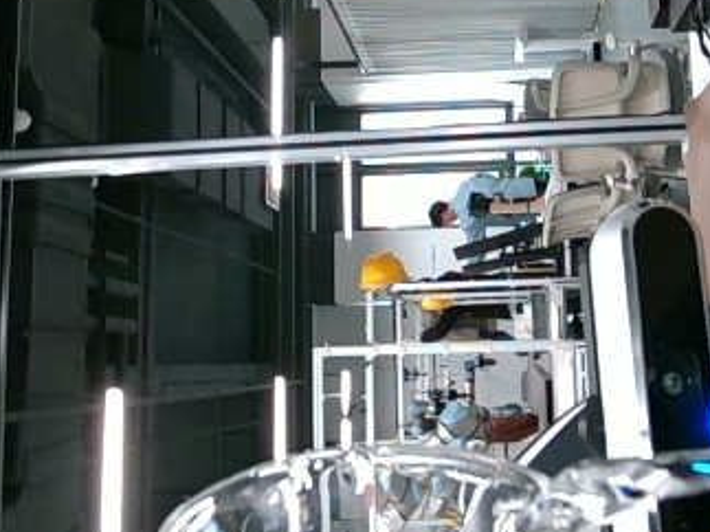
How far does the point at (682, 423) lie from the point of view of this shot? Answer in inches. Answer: ~7.9in
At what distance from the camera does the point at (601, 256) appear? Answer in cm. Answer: ~21.5cm
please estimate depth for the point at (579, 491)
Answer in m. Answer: ~0.216m
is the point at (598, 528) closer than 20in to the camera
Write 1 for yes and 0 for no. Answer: 1
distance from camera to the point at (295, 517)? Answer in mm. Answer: ~137mm
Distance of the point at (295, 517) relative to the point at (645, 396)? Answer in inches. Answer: ~4.0in
